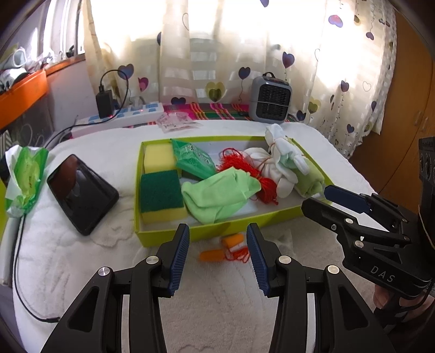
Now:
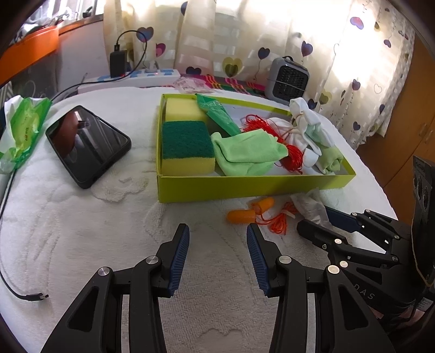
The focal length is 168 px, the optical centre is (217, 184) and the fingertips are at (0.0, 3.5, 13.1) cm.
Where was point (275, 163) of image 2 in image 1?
[250, 198]
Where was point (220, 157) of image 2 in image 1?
[191, 204]
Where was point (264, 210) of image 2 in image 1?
[233, 247]
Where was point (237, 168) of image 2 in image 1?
[207, 212]
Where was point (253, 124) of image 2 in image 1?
[228, 160]
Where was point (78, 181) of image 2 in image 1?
[79, 230]
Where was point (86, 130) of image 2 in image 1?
[80, 180]
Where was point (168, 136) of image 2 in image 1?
[145, 190]
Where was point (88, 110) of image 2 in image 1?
[80, 160]
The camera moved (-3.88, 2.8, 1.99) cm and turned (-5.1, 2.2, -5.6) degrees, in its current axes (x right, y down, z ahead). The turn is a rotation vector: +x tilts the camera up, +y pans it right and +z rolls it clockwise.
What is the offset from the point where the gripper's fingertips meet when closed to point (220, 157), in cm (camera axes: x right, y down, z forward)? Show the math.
Match in image 1: (191, 204)
Lens distortion: small
Corrected for the turn = (191, 204) rotated by (5.1, -2.2, 5.6) degrees = (183, 186)
Parallax in x = 183 - 220 = -37 px
Pixels from centre = 183 - 217 = -34 px
Depth = (focal length × move right - pixels from centre × move ahead) / parallax = (168 × (-3.88) - (-34) × 1.99) / (-37) = (-651.84 - (-67.66)) / (-37) = -584.18 / (-37) = 15.8 cm
Right of the camera = (x - centre x) × depth / focal length = (220 - 217) × 15.8 / 168 = 0.3 cm
Down from the camera = (y - centre y) × depth / focal length = (157 - 184) × 15.8 / 168 = -2.5 cm
From the fingertips = (right, down, depth) - fingertips = (0.3, -2.5, 15.8) - (0.0, 3.5, 13.1) = (0.3, -6.0, 2.7) cm
Is that point where the fingertips would close? no
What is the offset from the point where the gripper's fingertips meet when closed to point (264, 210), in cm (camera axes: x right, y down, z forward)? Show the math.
Match in image 1: (233, 247)
Lens distortion: small
Corrected for the turn = (233, 247) rotated by (5.1, -2.2, 5.6) degrees = (221, 231)
Parallax in x = 221 - 264 = -43 px
Pixels from centre = 221 - 217 = 4 px
Depth = (focal length × move right - pixels from centre × move ahead) / parallax = (168 × (-3.88) - 4 × 1.99) / (-43) = (-651.84 - 7.96) / (-43) = -659.8 / (-43) = 15.3 cm
Right of the camera ≈ 4.5 cm
Down from the camera ≈ 2.5 cm
From the fingertips = (right, down, depth) - fingertips = (4.5, 2.5, 15.3) - (0.0, 3.5, 13.1) = (4.5, -1.0, 2.2) cm
Is that point where the fingertips would close? no
